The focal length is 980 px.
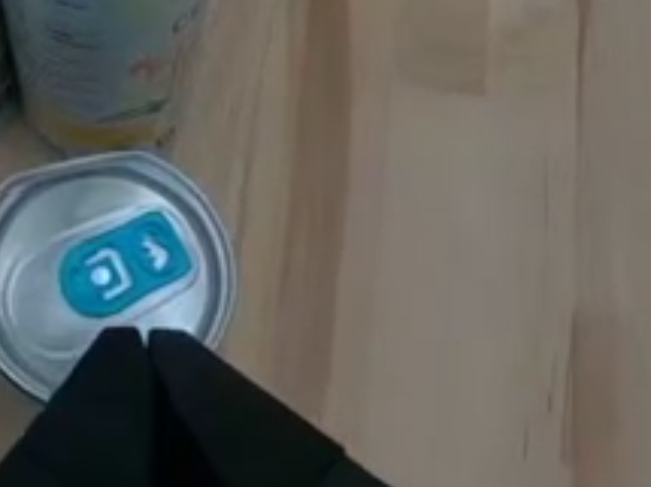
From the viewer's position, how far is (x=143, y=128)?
0.296 metres

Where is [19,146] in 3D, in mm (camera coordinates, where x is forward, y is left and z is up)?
(325, 105, 33)

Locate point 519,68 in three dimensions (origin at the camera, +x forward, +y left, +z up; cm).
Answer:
(54.2, -9.5, 9.1)

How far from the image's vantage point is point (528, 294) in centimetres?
50.7

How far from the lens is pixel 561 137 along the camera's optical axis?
1.755 ft

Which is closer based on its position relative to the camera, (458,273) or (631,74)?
(458,273)

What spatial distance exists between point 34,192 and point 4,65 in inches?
4.79

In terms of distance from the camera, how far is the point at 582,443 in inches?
19.35

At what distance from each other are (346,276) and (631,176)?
0.153 m

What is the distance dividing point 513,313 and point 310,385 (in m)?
0.104

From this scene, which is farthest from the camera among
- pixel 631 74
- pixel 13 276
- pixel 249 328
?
pixel 631 74

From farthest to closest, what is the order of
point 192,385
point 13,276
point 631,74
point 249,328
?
point 631,74, point 249,328, point 13,276, point 192,385

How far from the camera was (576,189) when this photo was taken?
528 mm

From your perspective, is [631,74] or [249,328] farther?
[631,74]

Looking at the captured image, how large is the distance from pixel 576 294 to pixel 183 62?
0.298 metres

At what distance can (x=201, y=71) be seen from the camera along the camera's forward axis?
0.346 m

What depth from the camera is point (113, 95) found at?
26.5 centimetres

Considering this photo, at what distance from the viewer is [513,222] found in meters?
0.517

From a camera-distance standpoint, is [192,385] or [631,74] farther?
[631,74]

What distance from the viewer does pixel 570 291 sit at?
1.680ft

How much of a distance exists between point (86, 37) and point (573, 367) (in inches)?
13.22

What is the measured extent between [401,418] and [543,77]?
19.4cm

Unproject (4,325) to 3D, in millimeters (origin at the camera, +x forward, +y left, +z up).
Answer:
(179, 61, -16)
